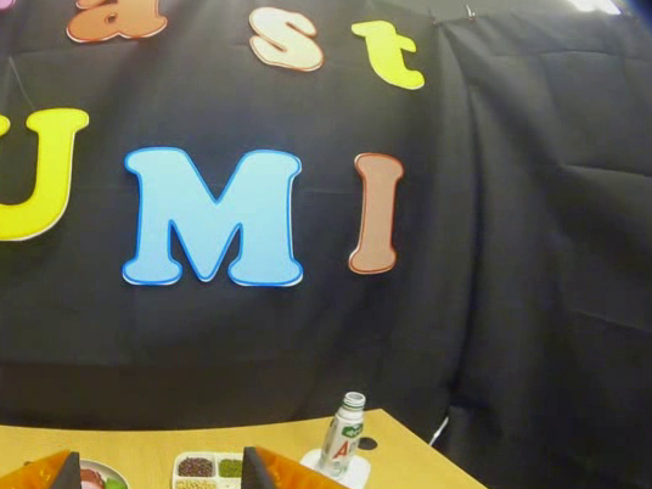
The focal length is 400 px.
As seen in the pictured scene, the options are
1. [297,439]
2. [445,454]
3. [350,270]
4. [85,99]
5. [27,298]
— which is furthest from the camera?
[445,454]

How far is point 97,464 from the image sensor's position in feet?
1.61

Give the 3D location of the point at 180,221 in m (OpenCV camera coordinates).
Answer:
(-0.281, -0.054, 0.744)

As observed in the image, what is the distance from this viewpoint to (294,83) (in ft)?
2.93

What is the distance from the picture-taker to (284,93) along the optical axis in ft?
2.87

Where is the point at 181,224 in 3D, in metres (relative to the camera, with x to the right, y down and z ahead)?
(-0.279, -0.049, 0.746)

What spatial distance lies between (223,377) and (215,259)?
0.961ft

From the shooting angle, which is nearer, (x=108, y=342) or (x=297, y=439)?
(x=108, y=342)

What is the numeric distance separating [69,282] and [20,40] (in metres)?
0.65

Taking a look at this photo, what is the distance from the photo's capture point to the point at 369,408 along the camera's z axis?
1.02 m

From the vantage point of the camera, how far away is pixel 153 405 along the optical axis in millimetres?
711

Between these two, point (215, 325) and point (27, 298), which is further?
point (215, 325)

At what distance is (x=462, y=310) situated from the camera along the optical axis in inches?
44.16

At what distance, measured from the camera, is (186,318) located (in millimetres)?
748

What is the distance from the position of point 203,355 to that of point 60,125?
2.041 ft

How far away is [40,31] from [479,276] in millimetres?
1324

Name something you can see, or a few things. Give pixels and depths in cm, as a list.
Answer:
- bottle (344, 436): 63.7 cm

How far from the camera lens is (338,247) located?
3.046 feet
